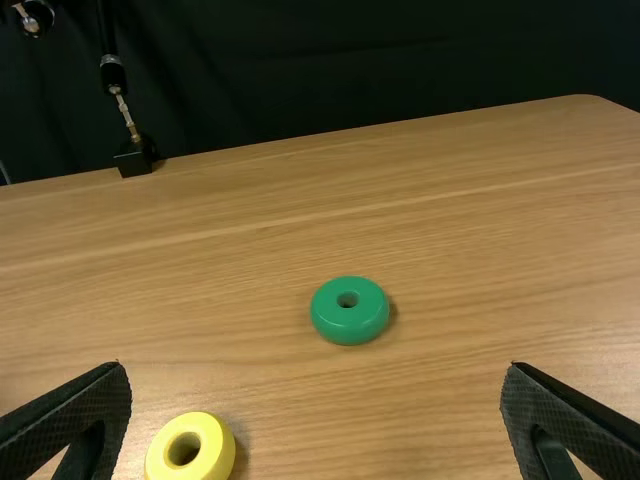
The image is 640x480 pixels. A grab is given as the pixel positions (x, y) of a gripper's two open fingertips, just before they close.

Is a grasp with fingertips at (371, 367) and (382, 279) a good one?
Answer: Yes

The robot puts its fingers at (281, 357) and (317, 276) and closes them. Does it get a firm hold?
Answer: No

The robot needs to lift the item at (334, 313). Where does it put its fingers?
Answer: [[299, 320], [402, 310]]

